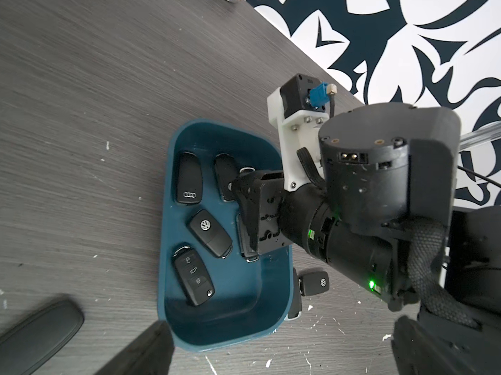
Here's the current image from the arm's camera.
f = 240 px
Question: Relative to the gripper, how far over to the left or right is the black car key at <190, 267>? Tell me briefly.
Answer: Around 4.3 inches to the left.

Question: Which way, and how far, should the hand shift sideways to be centered on the dark teal storage box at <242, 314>? Tell me briefly.
Answer: Something like 1.9 inches to the left.

Question: Forward distance along the gripper's pointing direction, fingertips to the black car key at <190, 267>? Tell me briefly.
Answer: About 6.4 inches along the axis.

